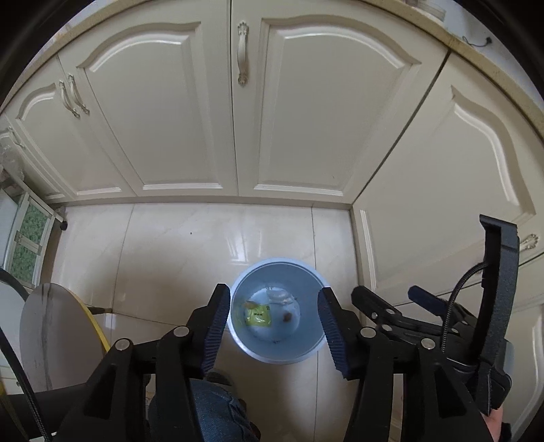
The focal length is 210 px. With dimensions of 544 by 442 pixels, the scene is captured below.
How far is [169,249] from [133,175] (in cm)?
28.5

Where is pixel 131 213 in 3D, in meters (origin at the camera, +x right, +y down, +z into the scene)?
(-0.565, -0.110, 0.759)

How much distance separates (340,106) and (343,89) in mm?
45

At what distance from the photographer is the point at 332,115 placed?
401 millimetres

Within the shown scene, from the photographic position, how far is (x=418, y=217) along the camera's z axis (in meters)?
0.470

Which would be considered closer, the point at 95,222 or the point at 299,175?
the point at 299,175

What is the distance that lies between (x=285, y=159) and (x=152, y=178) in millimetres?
410

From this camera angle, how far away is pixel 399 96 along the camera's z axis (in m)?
0.322

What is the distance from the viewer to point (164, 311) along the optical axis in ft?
2.113

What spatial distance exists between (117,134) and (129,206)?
0.426 meters

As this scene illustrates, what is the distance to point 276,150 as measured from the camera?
508 millimetres

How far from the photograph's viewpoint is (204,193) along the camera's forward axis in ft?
2.222

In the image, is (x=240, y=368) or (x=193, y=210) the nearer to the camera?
(x=240, y=368)

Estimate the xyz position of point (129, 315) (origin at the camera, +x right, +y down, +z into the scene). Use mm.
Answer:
(-489, 259, 617)

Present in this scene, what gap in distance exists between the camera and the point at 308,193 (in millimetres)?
662

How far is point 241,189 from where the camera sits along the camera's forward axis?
2.198 feet

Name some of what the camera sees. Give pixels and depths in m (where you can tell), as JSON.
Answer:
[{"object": "blue bin", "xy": [277, 354]}, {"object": "shiny tiled floor", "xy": [177, 244], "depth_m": 0.729}, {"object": "yellow wrapper", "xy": [258, 315], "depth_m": 0.623}]

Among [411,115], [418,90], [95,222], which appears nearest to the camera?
[418,90]
